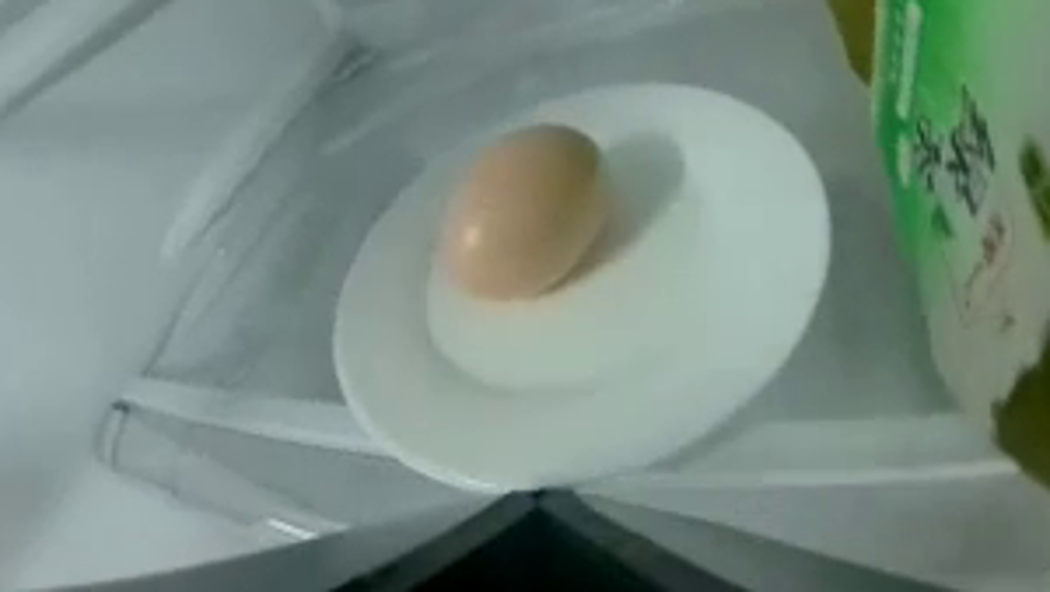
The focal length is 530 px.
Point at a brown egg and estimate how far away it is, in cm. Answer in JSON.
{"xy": [526, 211], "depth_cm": 13.8}
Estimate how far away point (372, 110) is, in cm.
32.5
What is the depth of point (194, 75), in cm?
24.7
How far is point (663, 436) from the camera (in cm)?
11.7
